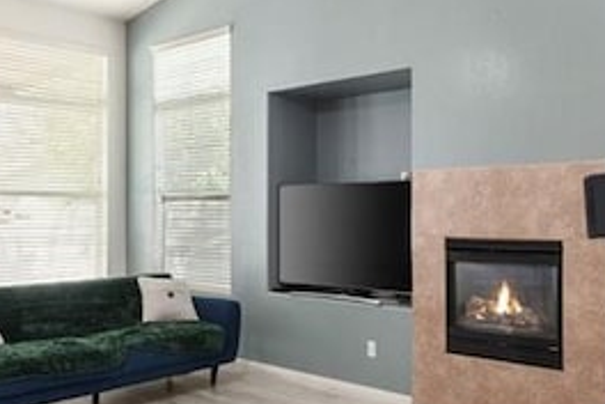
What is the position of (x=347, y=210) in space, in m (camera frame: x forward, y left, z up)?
(5.12, -0.36, -0.07)

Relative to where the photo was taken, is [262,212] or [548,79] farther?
[262,212]

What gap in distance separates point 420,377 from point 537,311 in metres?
0.98

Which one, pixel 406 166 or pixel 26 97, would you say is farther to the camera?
pixel 26 97

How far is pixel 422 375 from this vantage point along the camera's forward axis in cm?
452

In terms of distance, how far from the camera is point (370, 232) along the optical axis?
4988 millimetres

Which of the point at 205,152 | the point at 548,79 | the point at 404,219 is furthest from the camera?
the point at 205,152

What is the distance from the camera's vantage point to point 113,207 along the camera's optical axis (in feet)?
22.9

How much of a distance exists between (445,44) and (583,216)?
151 centimetres

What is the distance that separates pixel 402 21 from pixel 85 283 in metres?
3.18

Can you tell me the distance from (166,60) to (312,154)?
6.24 ft

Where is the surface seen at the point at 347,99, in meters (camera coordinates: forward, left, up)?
(5.74, -0.41, 0.89)

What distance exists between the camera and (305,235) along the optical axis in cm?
534

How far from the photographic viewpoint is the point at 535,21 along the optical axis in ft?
13.2

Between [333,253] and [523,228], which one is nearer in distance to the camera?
[523,228]

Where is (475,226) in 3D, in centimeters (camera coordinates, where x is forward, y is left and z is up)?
(430, -116, -16)

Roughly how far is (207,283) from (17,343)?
73.4 inches

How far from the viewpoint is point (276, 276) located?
5625 millimetres

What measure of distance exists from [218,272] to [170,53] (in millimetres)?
2241

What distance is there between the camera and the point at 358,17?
4973mm

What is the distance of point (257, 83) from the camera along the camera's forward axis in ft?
18.7

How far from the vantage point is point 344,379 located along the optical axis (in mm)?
5041

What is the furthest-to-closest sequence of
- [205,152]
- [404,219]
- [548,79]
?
[205,152] → [404,219] → [548,79]
